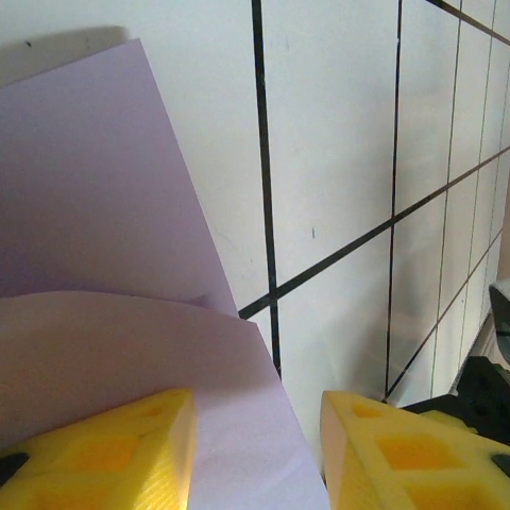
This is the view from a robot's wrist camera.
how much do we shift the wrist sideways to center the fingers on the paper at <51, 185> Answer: It's 3.4 centimetres to the left.
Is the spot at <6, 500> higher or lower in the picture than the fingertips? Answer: The spot at <6, 500> is lower in the picture.
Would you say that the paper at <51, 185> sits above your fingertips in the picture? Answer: Yes.
